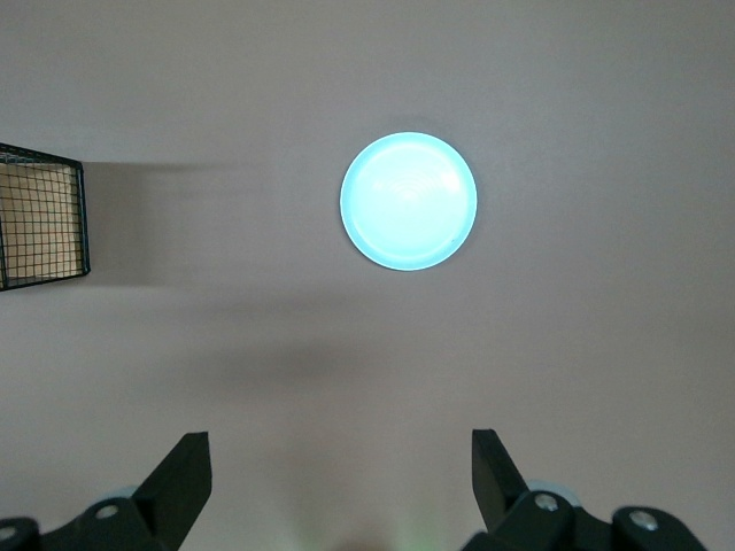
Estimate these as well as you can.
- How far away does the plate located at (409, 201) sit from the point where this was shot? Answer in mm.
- roughly 616 mm
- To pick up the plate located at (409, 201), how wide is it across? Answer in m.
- roughly 0.188 m
